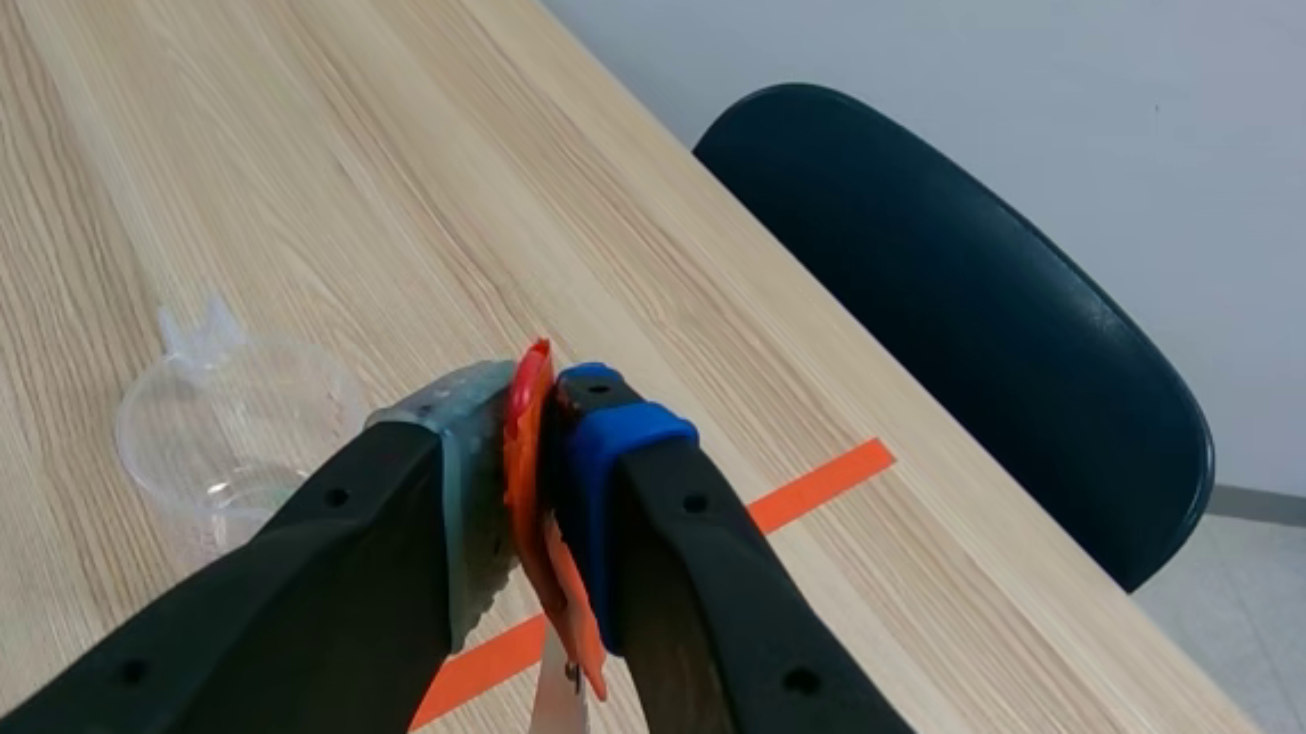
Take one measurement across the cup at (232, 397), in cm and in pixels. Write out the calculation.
Physical size ~ 8.7 cm
Opposite edges: (139, 486), (292, 340)
Size in the image = sqrt((292 - 139)**2 + (486 - 340)**2) = 211 px
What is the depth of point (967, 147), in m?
1.017
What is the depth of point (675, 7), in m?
0.900
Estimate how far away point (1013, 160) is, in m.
1.030
